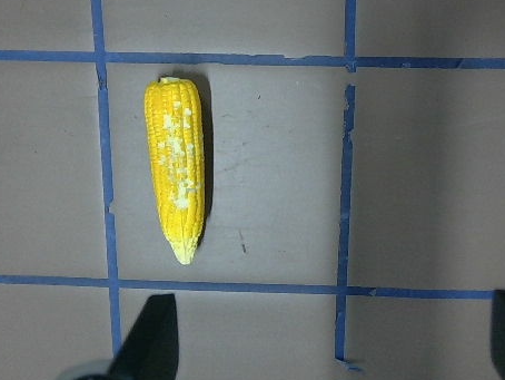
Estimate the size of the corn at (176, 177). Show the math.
True span ≈ 18.3 cm
Opposite edges: (170, 78), (183, 264)
Apparent span = √((183 − 170)² + (264 − 78)²) = 186 px
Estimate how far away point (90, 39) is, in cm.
48.8
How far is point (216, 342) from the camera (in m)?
0.553
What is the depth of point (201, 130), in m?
0.477
